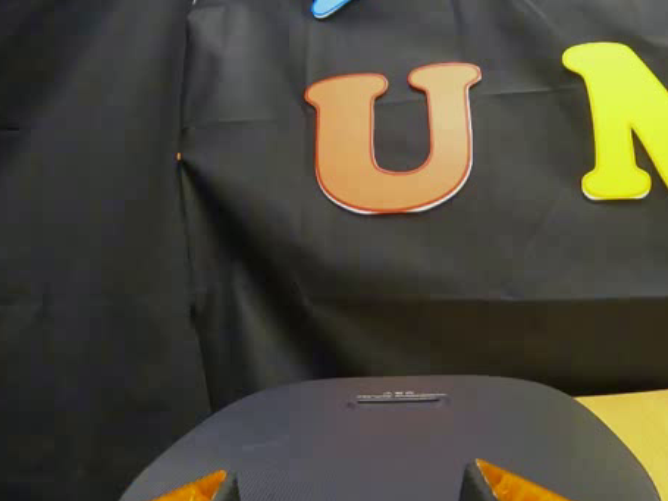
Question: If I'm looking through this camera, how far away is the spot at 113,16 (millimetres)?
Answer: ~797 mm

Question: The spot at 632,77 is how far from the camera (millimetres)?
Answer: ~578 mm

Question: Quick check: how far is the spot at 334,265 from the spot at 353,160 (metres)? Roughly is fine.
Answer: ~0.20 m

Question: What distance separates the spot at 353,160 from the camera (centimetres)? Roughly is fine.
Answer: ~78 cm

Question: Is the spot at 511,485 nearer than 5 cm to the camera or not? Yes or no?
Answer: no

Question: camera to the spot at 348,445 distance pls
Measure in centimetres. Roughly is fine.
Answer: ~19 cm

